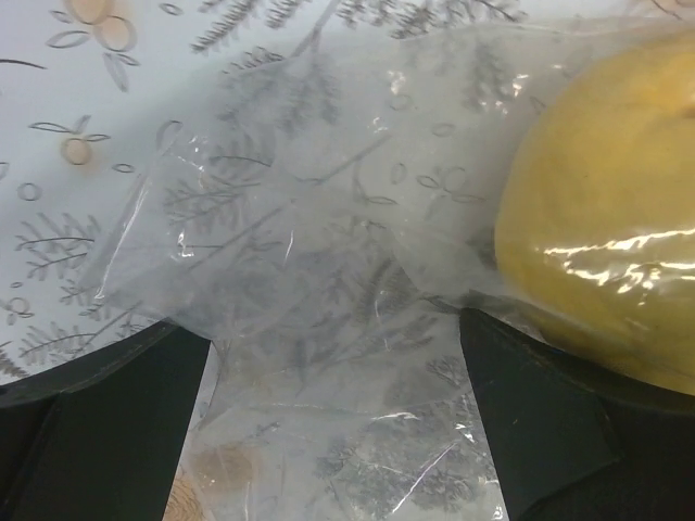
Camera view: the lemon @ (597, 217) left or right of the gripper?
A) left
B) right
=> B
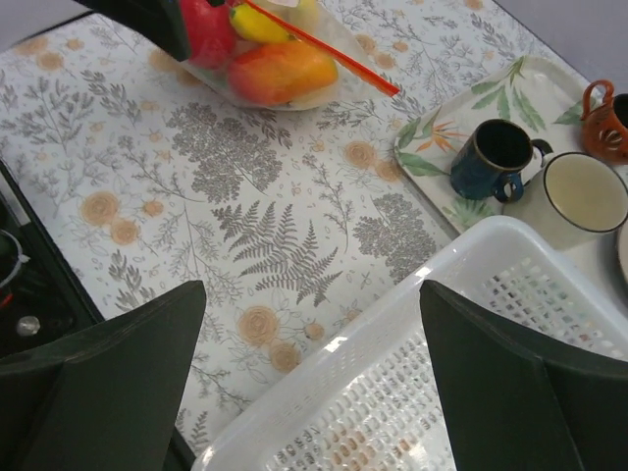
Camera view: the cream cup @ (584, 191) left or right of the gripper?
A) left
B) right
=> B
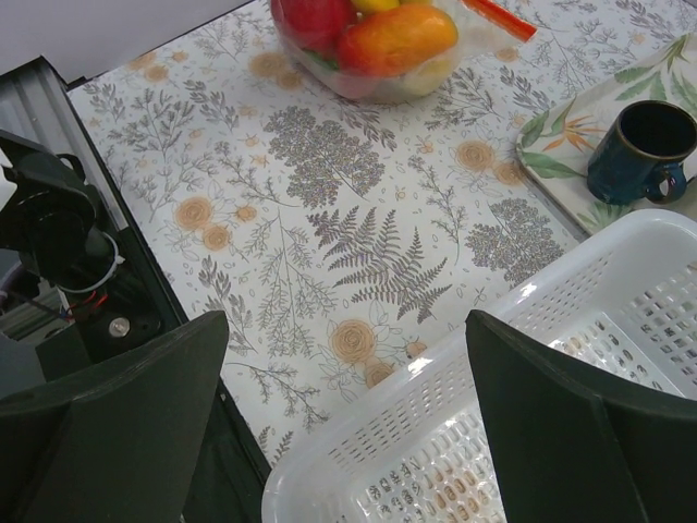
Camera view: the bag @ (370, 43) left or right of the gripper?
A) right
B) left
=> A
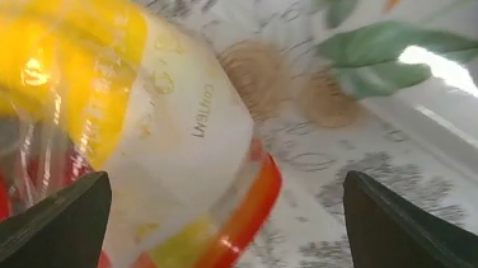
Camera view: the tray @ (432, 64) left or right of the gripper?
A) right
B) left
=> A
